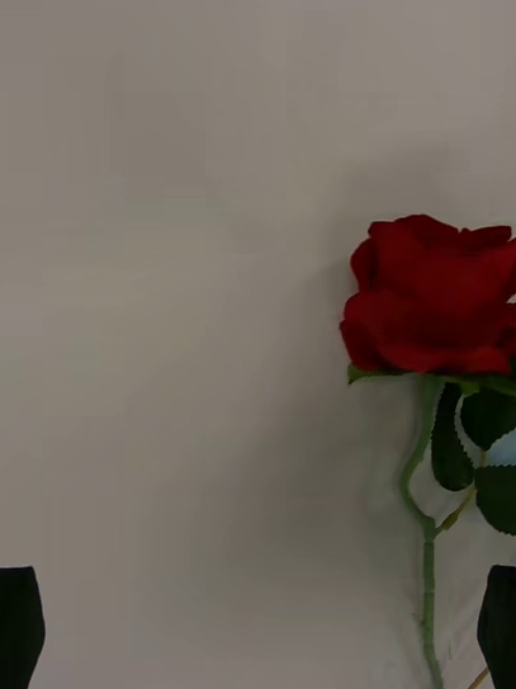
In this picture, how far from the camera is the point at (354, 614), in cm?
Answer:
I'd estimate 26.3cm.
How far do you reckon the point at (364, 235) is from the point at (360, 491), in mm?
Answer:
It's about 130mm.
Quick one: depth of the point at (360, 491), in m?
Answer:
Maybe 0.256m.
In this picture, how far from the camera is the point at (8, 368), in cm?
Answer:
I'd estimate 21.3cm.
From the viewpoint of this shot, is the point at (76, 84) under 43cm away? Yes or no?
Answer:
Yes
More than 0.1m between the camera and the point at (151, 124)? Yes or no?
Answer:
Yes
